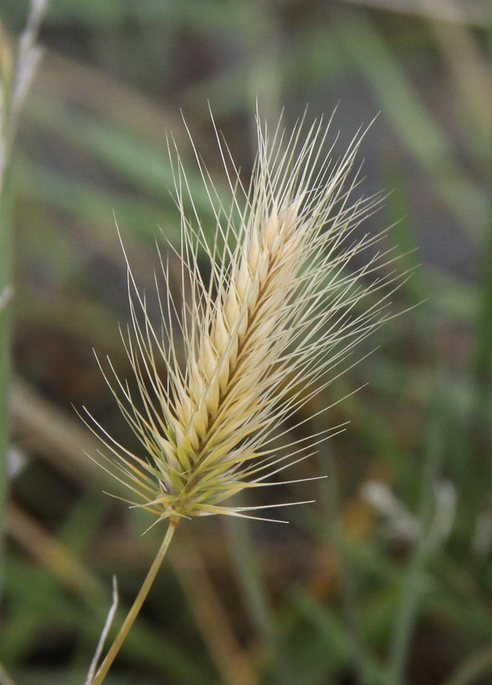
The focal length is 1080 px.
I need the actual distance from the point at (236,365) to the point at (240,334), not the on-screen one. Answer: Roughly 0.005 m.
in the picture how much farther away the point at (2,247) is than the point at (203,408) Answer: Roughly 0.040 m.
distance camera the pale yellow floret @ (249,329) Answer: Roughly 0.152 m.
